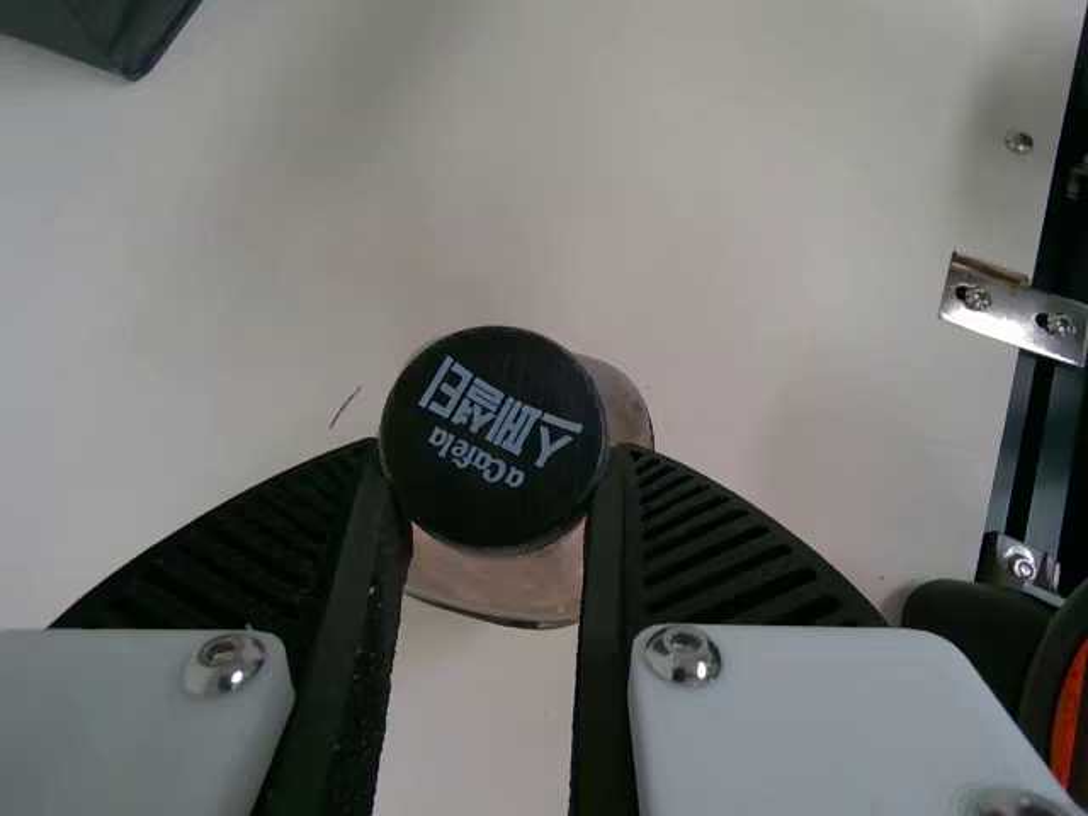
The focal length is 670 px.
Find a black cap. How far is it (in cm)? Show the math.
Location: (493, 437)
Opposite edges: (381, 422), (606, 454)
Apparent size = √((606 - 381)² + (454 - 422)²) = 227 px
Actual size ≈ 3.8 cm
Depth = focal length × actual size / apparent size = 670 × 3.8 / 227 = 11.2 cm
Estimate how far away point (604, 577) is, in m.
0.090
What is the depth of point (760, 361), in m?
0.305
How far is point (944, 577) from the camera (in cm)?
27.8
